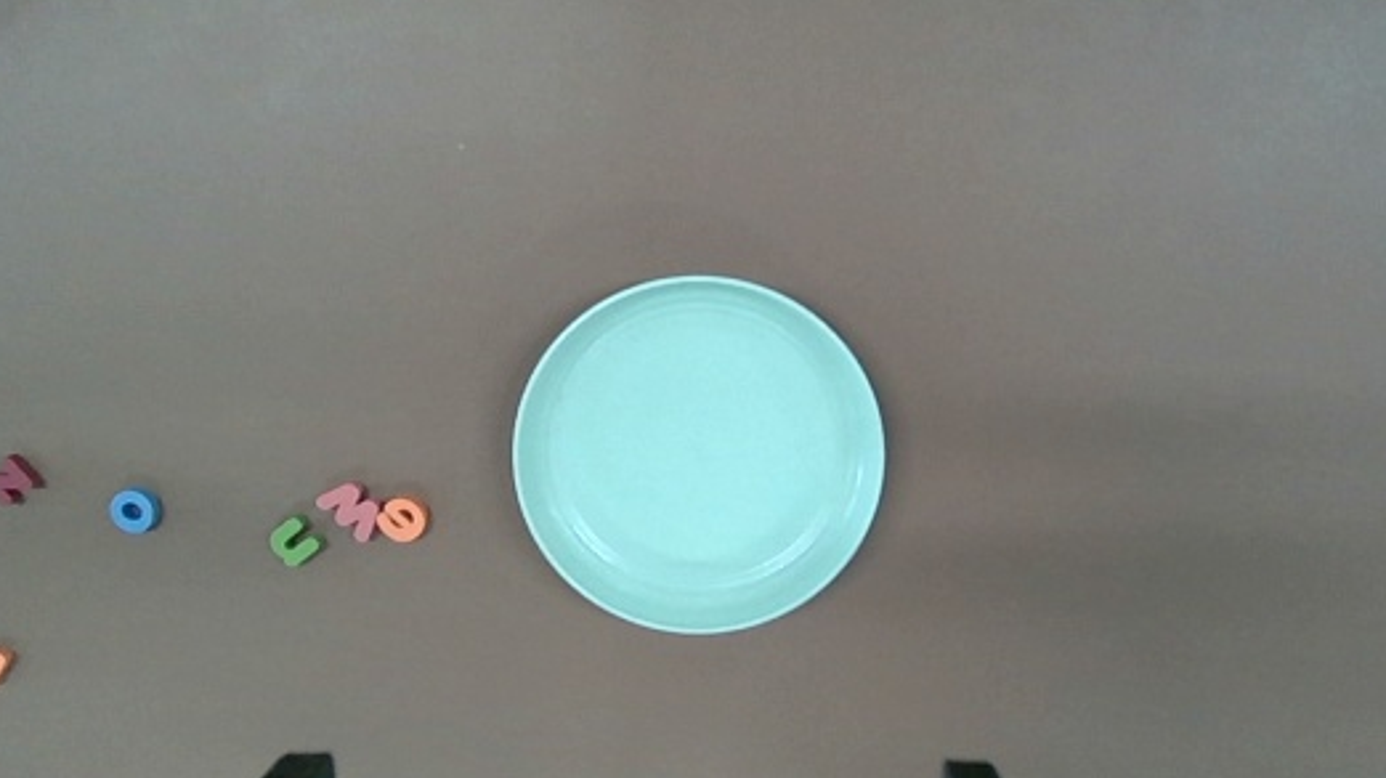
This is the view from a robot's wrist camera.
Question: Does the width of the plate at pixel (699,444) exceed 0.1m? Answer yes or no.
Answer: yes

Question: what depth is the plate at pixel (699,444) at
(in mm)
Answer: 568

